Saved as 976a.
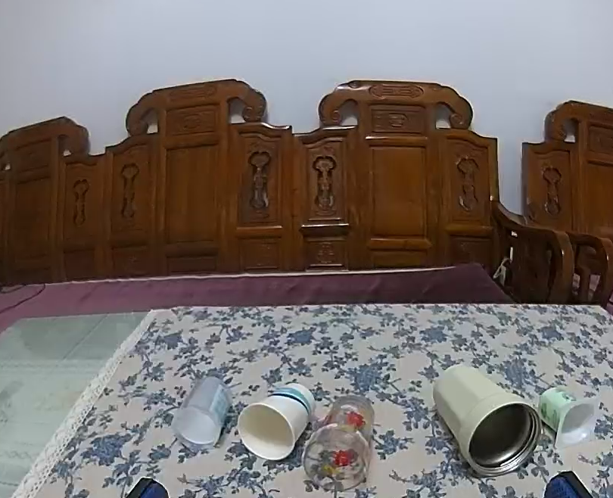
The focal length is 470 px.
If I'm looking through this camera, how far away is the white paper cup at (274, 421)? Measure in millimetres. 477
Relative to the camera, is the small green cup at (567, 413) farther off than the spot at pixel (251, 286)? nope
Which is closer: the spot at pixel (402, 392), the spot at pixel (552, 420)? spot at pixel (552, 420)
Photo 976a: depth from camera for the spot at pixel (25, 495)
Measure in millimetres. 411
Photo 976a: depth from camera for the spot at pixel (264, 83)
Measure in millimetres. 1586
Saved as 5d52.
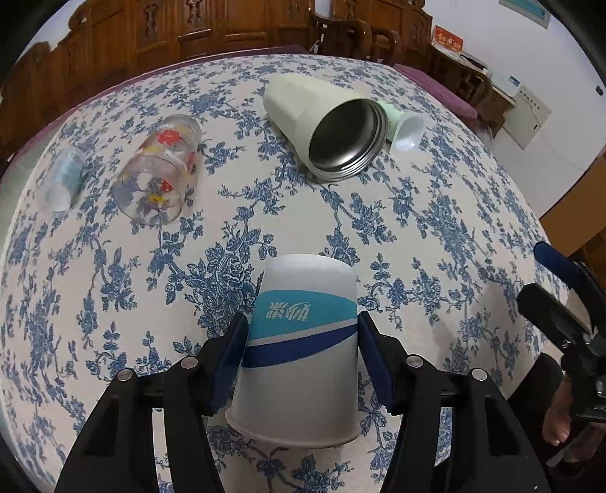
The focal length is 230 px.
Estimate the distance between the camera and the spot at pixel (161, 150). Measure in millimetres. 145
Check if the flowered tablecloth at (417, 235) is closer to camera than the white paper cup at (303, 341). nope
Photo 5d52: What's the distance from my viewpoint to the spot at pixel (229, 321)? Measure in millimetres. 153
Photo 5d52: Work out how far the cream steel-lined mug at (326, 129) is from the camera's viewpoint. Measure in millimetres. 216
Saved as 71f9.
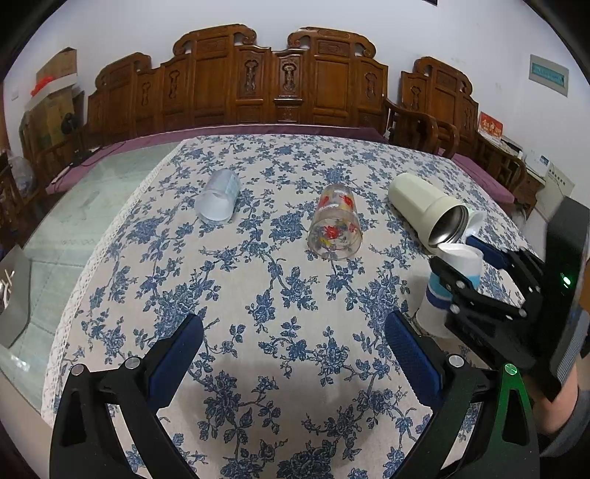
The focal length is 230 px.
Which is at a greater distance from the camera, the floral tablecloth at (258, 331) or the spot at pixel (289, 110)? spot at pixel (289, 110)
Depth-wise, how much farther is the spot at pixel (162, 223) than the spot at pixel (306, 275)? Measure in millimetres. 53
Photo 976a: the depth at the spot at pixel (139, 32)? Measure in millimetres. 1569
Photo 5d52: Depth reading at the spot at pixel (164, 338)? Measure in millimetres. 140
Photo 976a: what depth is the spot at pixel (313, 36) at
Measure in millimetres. 1537
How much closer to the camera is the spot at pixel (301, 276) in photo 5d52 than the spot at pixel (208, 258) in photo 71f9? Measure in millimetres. 167
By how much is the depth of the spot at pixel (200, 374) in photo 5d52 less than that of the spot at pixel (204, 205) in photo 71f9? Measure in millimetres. 245
